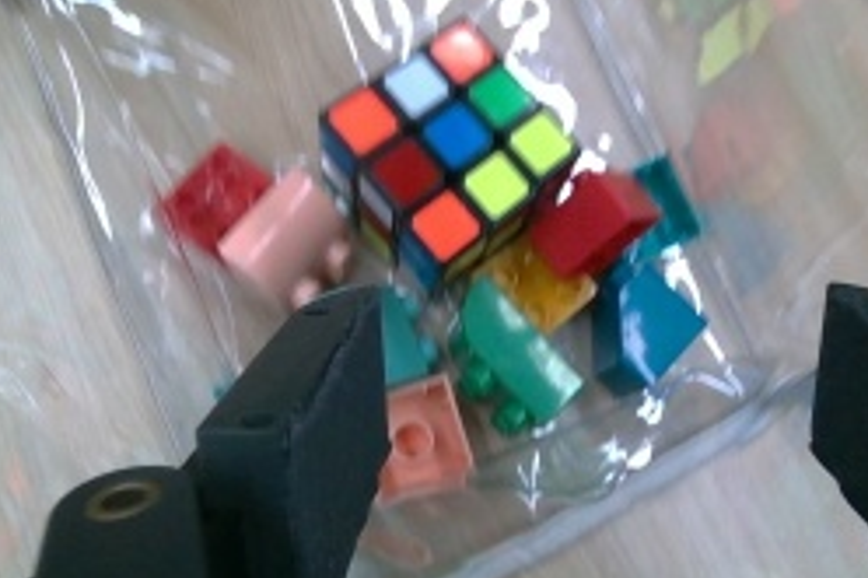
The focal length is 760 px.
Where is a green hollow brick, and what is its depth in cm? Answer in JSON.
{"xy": [516, 373], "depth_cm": 22.9}
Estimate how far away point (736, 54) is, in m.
0.315
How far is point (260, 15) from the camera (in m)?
0.271
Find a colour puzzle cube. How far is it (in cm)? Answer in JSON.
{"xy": [449, 152], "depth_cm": 21.3}
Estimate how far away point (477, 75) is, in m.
0.221
